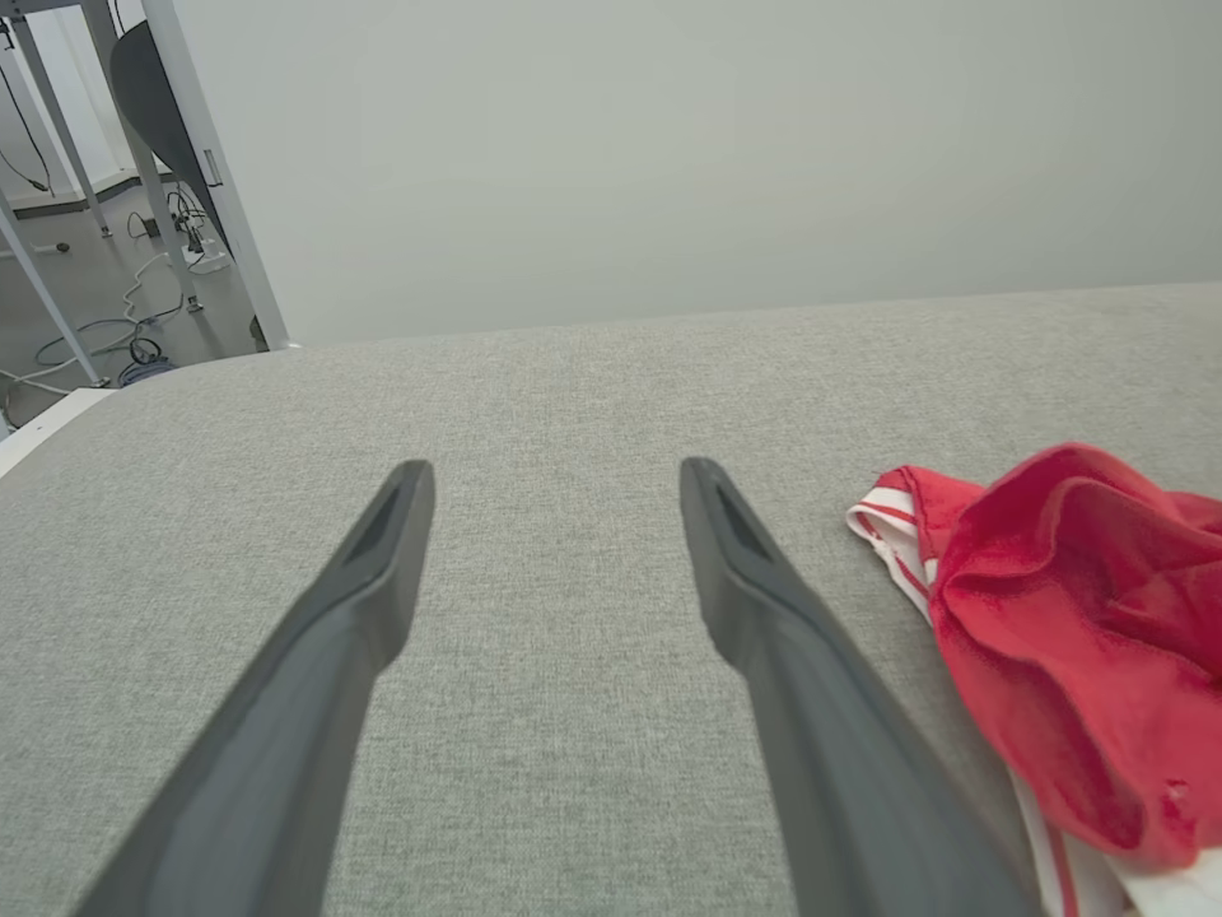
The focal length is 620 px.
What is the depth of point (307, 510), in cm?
28.5
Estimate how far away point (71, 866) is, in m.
0.174
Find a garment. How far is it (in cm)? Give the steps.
Pixel: (1141, 637)
Edges: (1103, 451), (1185, 866)
Apparent size = sqrt((1185 - 1103)**2 + (866 - 451)**2) = 423 px
Physical size ~ 10.0 cm
Distance = focal length * physical size / apparent size = 620 * 10.0 / 423 = 14.7 cm
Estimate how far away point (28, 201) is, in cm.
232.6
